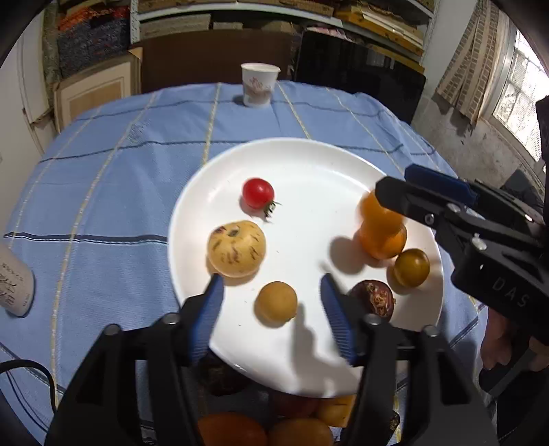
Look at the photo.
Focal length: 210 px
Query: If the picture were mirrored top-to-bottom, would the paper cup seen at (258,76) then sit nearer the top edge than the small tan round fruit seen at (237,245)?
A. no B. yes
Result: A
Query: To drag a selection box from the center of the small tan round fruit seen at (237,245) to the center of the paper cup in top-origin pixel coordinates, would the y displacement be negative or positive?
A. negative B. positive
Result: A
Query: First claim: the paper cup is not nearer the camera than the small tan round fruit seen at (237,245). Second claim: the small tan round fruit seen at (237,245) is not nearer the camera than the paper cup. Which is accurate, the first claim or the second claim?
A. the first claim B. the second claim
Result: A
